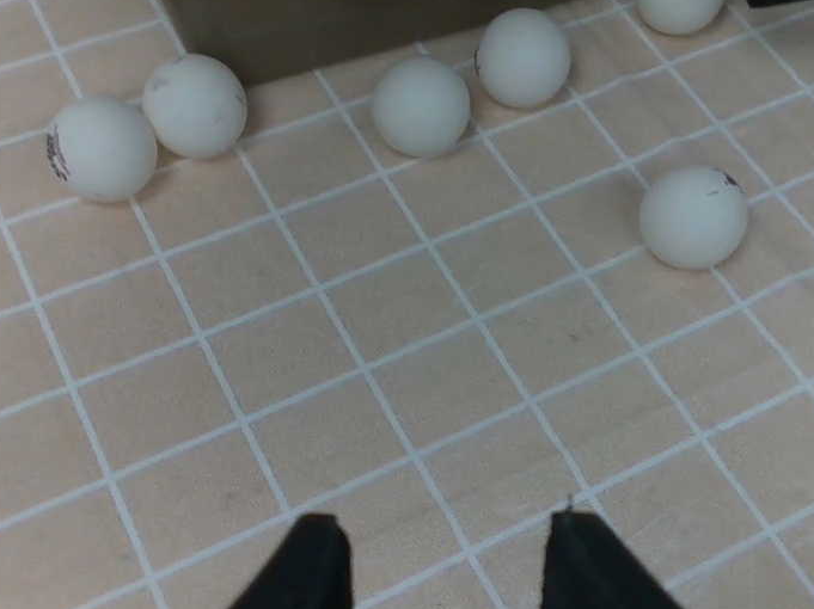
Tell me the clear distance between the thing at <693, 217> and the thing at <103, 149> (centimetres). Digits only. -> 18.4
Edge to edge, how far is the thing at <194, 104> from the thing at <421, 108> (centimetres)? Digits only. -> 4.8
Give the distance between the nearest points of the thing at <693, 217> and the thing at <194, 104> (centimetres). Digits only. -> 15.6
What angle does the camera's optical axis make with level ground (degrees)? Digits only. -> 58
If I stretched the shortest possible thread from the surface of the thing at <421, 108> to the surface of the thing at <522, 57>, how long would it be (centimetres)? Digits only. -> 1.7
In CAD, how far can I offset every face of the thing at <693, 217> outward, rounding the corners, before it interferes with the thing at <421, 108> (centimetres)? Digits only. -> 7.6
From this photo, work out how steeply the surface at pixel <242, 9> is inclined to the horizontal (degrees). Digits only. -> 74
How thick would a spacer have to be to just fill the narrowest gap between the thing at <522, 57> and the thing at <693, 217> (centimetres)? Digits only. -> 6.6
